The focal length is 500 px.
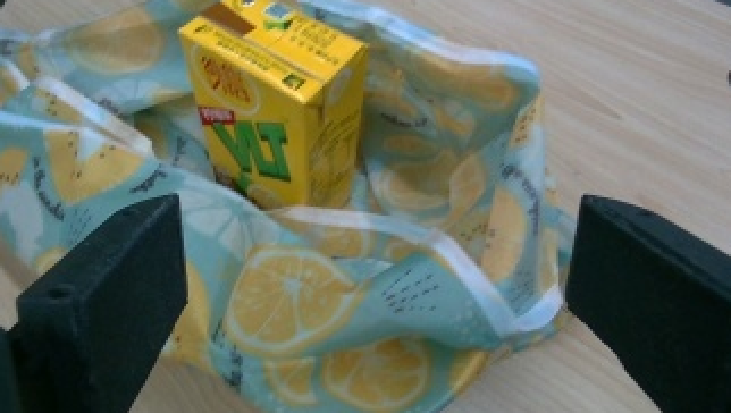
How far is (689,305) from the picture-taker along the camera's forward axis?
74 millimetres

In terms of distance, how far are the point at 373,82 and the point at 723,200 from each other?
0.22 meters

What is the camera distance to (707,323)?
0.07 metres

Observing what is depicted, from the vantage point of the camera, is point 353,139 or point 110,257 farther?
point 353,139

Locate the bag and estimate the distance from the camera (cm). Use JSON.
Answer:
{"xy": [309, 300], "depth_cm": 17.1}

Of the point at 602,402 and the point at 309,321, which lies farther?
the point at 602,402

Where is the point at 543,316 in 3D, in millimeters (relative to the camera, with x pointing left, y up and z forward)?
(-62, -38, 178)

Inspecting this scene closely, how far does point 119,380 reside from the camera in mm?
70

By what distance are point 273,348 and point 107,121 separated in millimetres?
129

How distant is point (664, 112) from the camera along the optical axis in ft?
1.10

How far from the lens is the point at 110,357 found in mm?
68

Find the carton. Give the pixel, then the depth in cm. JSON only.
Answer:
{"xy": [275, 87], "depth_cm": 17.1}

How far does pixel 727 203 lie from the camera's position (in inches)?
11.67

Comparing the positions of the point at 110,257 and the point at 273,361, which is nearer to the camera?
the point at 110,257

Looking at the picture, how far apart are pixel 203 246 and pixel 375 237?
71 mm

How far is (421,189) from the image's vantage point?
10.45 inches

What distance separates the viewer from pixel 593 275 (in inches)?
3.74

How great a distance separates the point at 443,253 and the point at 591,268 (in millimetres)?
64

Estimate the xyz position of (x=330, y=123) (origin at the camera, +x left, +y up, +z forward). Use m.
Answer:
(0.014, 0.033, 0.197)
